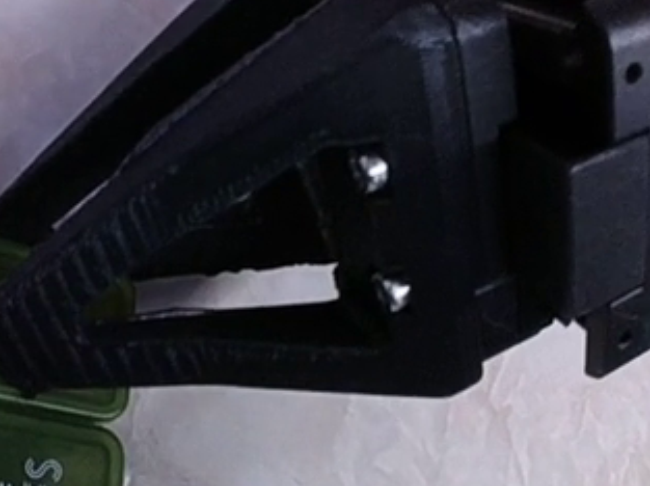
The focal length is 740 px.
**Identify whichever of the surface at (302, 289) and the surface at (304, 169) lies farther from the camera.**
The surface at (302, 289).

**How far is the surface at (302, 289) located from the surface at (617, 104)? A rough figure will do. Write numbers in words.**
Twelve centimetres.

**How far does the camera sit from the surface at (300, 457)? A rough figure will do. Write numbers in words.**
Seventeen centimetres.

